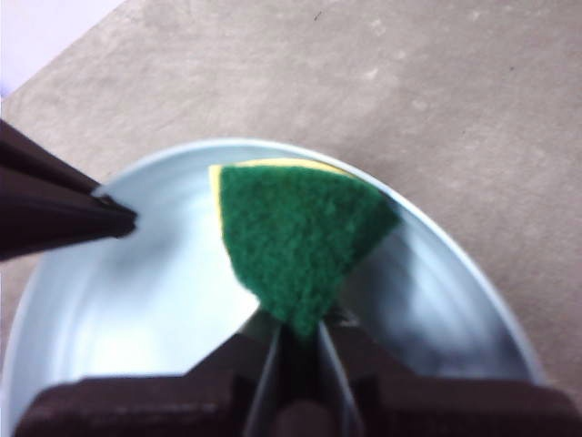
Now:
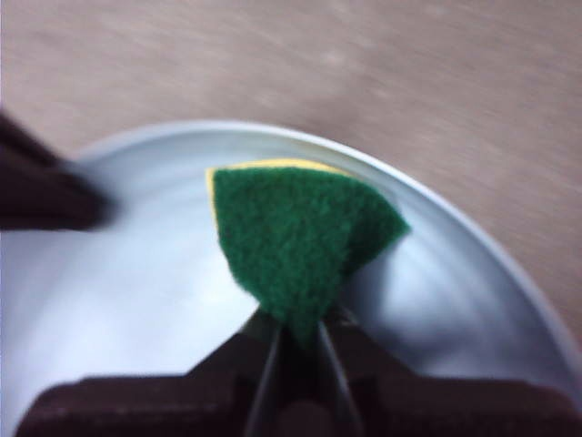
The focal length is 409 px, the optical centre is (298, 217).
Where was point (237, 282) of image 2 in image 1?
moved
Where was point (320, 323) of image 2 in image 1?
on the gripper
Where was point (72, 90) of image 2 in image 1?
[127, 127]
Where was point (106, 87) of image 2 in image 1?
[157, 122]
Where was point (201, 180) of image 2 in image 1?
hidden
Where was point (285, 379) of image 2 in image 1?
on the gripper
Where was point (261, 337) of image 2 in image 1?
on the gripper
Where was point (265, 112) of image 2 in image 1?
[301, 133]
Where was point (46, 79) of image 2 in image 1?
[106, 119]
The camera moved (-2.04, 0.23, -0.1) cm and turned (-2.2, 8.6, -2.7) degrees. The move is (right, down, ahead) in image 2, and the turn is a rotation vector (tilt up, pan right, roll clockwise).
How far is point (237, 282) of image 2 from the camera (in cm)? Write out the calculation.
Same point in image 1: it moved, so can't triangulate
Depth by eye ≈ 11.1 cm
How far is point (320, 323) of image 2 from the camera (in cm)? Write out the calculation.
Same point in image 1: it moves with the camera, so can't triangulate
Depth by eye ≈ 10.3 cm
